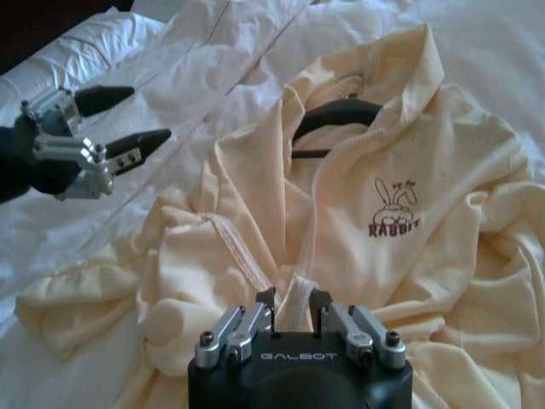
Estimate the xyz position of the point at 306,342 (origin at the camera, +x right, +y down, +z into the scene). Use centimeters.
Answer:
(1.4, 4.9, 13.5)

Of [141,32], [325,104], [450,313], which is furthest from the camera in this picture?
[141,32]

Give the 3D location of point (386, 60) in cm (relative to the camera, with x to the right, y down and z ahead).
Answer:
(19.9, -20.4, 50.2)

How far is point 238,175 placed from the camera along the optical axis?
445 mm

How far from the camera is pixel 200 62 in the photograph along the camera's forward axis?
65.3cm

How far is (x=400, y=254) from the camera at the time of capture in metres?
0.290

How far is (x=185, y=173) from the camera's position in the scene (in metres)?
0.515

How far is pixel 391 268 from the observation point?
0.285 meters

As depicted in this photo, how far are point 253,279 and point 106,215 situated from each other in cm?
34.7

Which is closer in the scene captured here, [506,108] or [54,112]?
[54,112]

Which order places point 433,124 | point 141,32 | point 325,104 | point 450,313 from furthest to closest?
point 141,32, point 325,104, point 433,124, point 450,313

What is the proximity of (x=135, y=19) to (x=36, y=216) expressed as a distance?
82.9cm

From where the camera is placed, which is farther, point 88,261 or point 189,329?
point 88,261

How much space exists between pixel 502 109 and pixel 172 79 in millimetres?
617

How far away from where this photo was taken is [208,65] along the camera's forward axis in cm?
64.7

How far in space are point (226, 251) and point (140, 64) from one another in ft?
2.172

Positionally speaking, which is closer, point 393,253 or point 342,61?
point 393,253

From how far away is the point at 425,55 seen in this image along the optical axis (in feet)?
1.399

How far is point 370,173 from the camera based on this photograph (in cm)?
37.1

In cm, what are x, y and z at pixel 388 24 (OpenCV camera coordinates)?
(24.3, -30.3, 59.8)

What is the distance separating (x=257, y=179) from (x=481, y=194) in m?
0.282

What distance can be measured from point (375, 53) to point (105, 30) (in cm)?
103.2

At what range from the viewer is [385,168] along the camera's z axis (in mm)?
368
